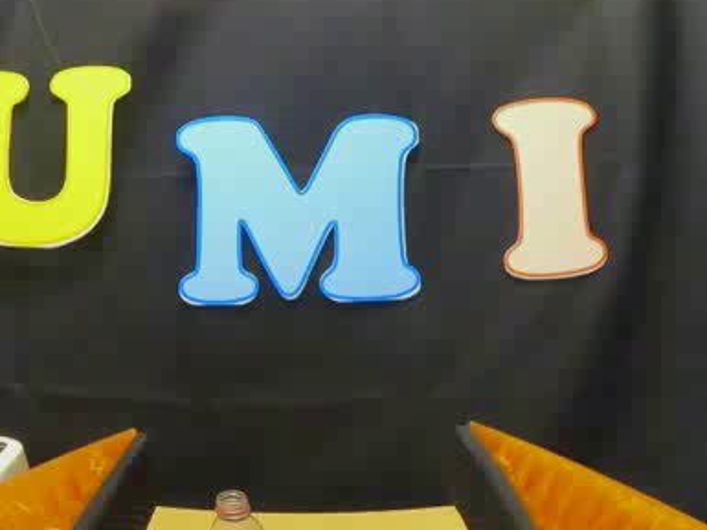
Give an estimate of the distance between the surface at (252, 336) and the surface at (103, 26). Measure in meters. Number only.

0.621

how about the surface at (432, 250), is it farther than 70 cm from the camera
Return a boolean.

True

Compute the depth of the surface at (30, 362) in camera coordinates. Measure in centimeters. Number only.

84.6

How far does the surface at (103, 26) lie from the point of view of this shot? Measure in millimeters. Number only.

840

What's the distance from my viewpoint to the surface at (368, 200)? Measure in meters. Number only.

0.897

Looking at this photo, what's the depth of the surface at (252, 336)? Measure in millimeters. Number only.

886

